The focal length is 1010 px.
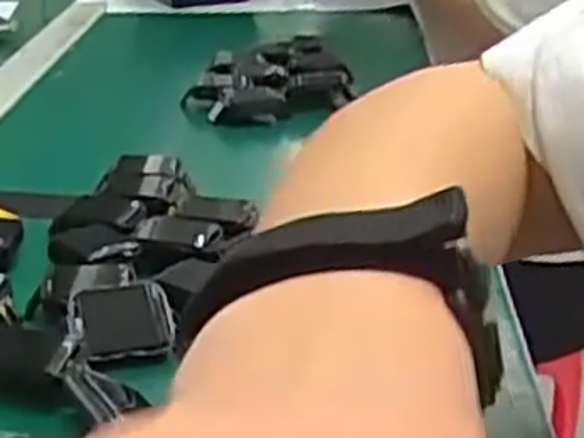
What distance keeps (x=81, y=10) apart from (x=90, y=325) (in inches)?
26.17

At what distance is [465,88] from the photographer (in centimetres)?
34.4

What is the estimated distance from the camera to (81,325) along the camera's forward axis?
392 millimetres

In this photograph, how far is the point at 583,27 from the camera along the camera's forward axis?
32.9 centimetres

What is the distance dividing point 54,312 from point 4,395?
0.06 m

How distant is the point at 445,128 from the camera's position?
0.34 meters

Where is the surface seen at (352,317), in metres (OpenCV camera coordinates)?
(0.011, 0.019, 0.195)

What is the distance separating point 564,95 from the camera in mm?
315

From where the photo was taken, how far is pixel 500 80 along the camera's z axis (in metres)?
0.34

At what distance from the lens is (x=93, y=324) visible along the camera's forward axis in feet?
1.29

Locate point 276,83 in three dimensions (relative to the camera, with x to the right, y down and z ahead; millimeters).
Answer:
(-14, -92, 719)

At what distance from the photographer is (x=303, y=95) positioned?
2.361 feet

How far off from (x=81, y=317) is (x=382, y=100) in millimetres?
141

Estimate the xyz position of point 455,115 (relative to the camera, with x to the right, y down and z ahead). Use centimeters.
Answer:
(4.8, -3.1, 33.8)

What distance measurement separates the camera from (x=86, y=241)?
0.46 metres
